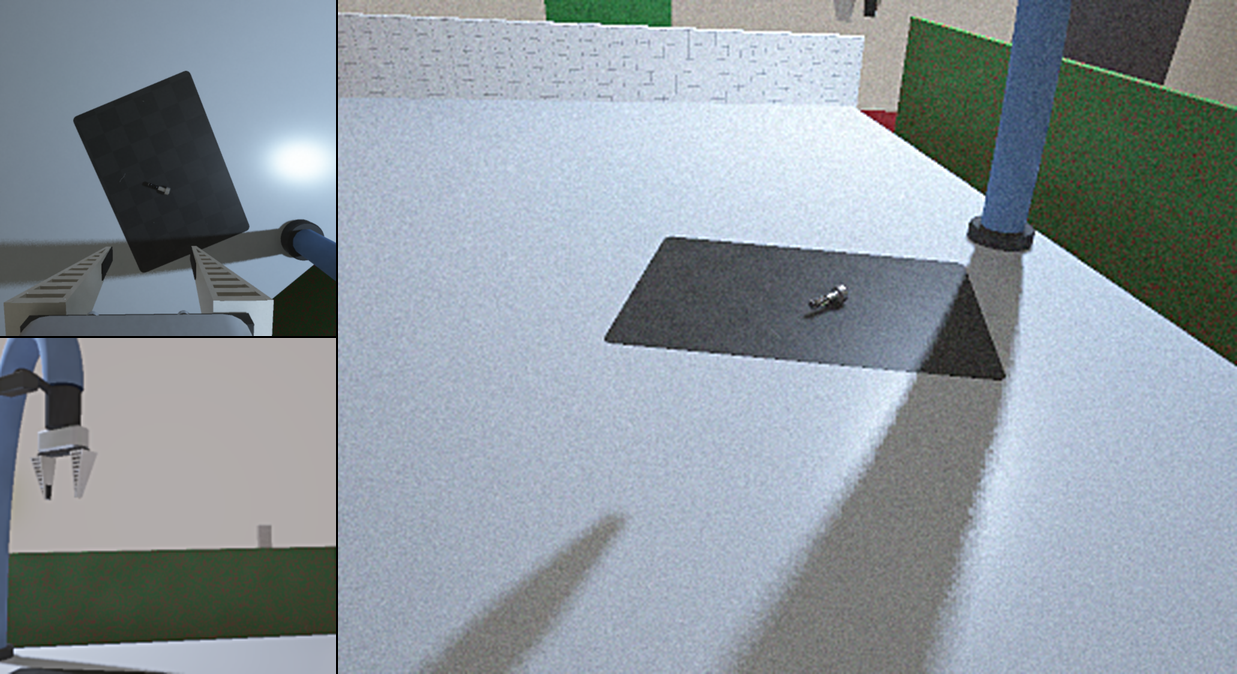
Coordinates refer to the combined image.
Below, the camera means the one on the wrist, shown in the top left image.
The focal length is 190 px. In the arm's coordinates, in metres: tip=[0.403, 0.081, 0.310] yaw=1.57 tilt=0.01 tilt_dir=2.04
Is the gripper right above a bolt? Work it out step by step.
Bolt: pixel (161, 188)
Going straight down, the gripper lands at: (158, 187)
Error right in the image: about 0.005 m
Error up in the image: about -0.001 m
Image right, in the arm's axes = (cos(yaw), sin(yaw)) = (cos(1.57), sin(1.57)) = (0.001, 1.000)
Image up, in the arm's axes = (-sin(yaw), cos(yaw)) = (-1.000, 0.001)
Move = error right * image right + error up * image up = 0.005 * (0.001, 1.000) + (-0.001) * (-1.000, 0.001) = (0.001, 0.005) m
Goal = tip + move = (0.403, 0.081) + (0.001, 0.005) = (0.404, 0.086) m
Length of the move = sqrt(0.001^2 + 0.005^2) = 0.005 m
Lined up (within 0.02 m)? 0.005 < 0.02, so yes
